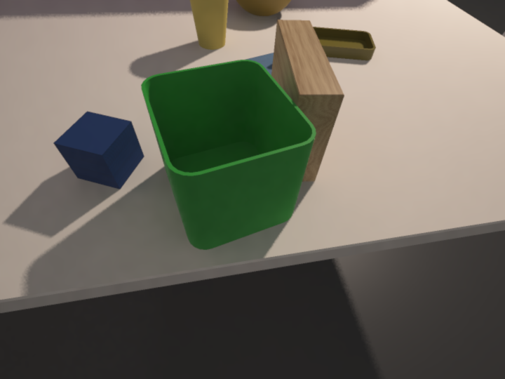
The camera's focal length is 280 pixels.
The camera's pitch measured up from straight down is 38°.
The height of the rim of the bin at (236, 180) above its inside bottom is 11.9 centimeters.
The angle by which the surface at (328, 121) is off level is 90°.
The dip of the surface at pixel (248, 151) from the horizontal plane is 0°.
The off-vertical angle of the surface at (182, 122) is 0°.
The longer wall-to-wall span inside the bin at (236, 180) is 13.9 centimeters.
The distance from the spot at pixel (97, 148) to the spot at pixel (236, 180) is 17.6 centimeters.
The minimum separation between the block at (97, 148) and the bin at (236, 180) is 3.6 centimeters.
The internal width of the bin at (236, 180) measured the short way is 12.3 centimeters.
